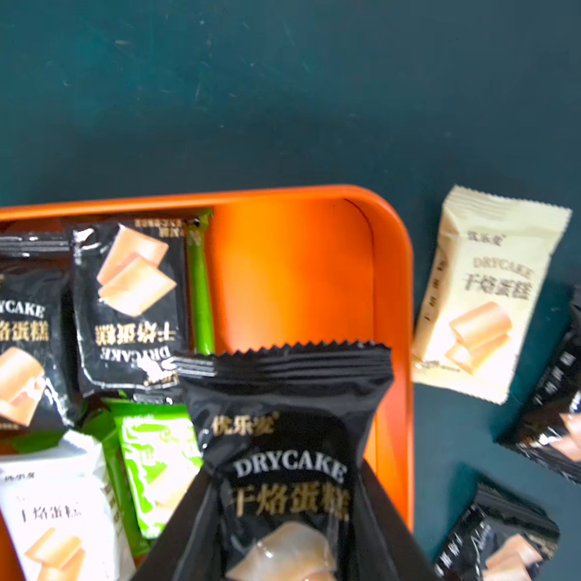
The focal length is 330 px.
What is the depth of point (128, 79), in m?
0.155
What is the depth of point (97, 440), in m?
0.152
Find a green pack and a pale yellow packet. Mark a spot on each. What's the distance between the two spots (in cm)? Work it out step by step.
Green pack: pixel (159, 439), depth ≈ 16.3 cm
Pale yellow packet: pixel (500, 234), depth ≈ 14.7 cm
Offset across the image ≈ 18.0 cm
Depth offset = 16.3 − 14.7 = 1.6 cm
Straight-line distance = √(offset across the image² + depth offset²) = √(18.0² + 1.6²) = 18.1 cm
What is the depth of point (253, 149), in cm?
15.9
